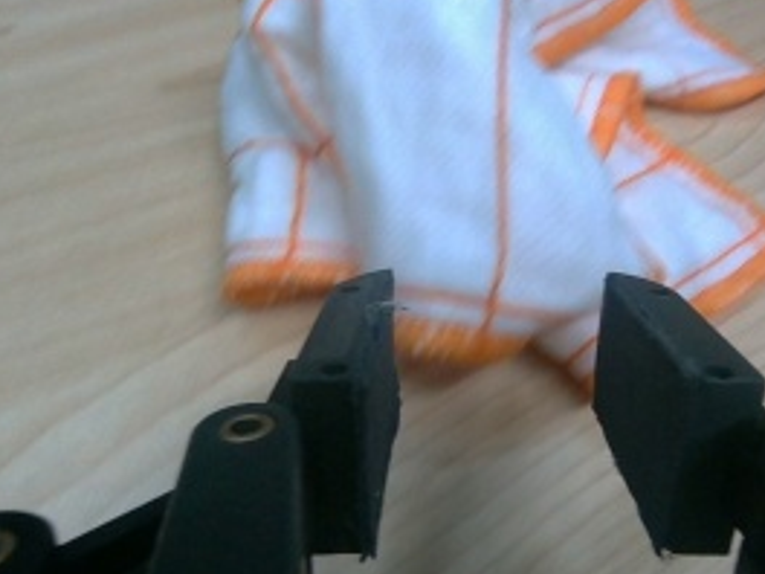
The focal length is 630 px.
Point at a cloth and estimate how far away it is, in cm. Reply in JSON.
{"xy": [450, 155], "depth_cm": 12.6}
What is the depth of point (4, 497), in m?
0.124
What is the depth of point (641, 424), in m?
0.084
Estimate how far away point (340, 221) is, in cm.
14.7
